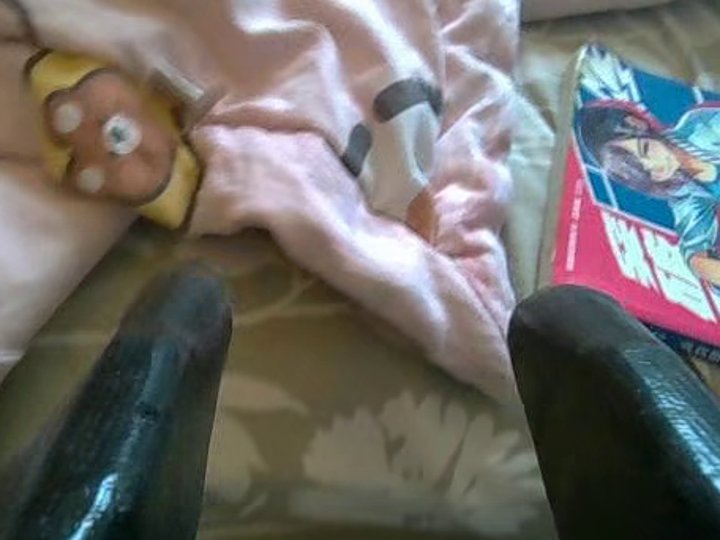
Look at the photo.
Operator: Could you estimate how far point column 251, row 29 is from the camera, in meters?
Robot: Around 0.239 m
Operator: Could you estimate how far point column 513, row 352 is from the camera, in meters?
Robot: Around 0.106 m
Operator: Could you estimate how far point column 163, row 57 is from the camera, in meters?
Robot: Around 0.231 m
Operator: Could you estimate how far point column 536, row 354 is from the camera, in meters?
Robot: Around 0.096 m
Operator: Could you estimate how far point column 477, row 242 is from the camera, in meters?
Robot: Around 0.257 m
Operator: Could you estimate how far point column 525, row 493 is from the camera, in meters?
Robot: Around 0.269 m
